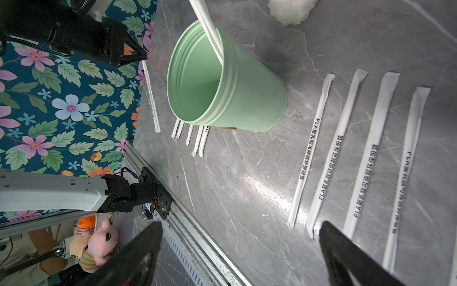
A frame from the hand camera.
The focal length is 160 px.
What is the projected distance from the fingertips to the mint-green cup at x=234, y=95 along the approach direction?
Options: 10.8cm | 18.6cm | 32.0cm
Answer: 10.8cm
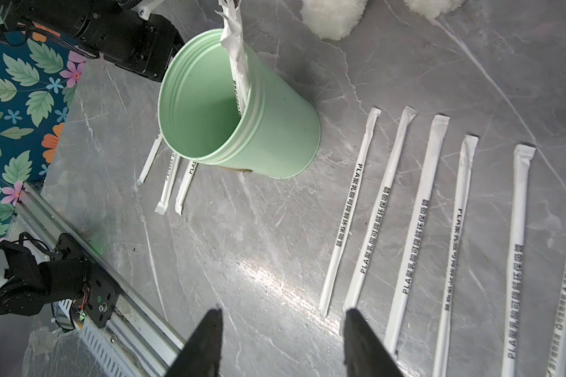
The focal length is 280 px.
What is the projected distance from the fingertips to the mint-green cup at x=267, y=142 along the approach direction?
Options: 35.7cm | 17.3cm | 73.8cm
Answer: 17.3cm
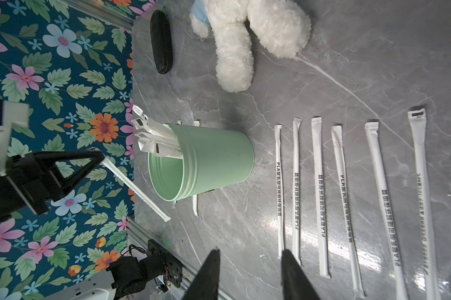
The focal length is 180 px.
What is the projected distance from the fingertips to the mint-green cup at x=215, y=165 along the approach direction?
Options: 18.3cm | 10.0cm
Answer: 18.3cm
